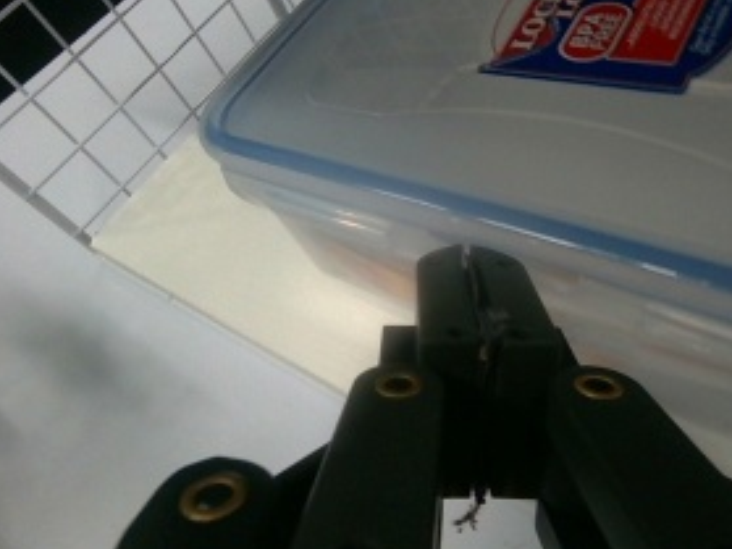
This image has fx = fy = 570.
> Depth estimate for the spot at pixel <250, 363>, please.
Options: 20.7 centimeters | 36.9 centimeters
20.7 centimeters
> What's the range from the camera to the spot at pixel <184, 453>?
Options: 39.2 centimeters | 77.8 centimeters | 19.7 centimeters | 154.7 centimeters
19.7 centimeters
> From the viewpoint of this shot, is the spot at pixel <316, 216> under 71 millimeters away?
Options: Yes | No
No
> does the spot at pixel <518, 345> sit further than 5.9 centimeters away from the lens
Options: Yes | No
Yes
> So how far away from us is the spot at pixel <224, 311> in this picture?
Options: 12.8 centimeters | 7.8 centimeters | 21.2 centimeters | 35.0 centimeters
21.2 centimeters
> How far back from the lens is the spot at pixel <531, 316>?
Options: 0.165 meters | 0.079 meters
0.079 meters
